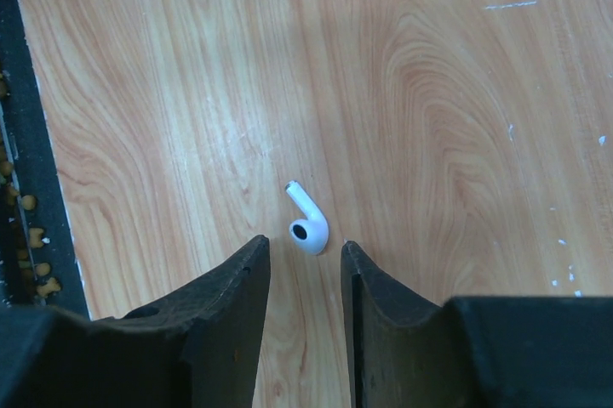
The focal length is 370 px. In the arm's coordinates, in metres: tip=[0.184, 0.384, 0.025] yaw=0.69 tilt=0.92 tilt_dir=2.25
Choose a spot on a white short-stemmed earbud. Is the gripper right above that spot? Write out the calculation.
White short-stemmed earbud: pixel (308, 229)
Where the gripper would land: (304, 245)
Offset right in the picture ≈ 0.002 m
Offset up in the picture ≈ 0.007 m
Picture right, in the arm's axes = (cos(yaw), sin(yaw)) = (cos(0.69), sin(0.69)) = (0.771, 0.637)
Picture up, in the arm's axes = (-sin(yaw), cos(yaw)) = (-0.637, 0.771)
Move = offset right × picture right + offset up × picture up = 0.002 × (0.771, 0.637) + 0.007 × (-0.637, 0.771) = (-0.003, 0.007) m
Target = tip + move = (0.184, 0.384) + (-0.003, 0.007) = (0.181, 0.391) m
Distance to move = √((-0.003)² + 0.007²) = 0.008 m
Lined up (within 0.02 m)? 0.008 < 0.02, so yes
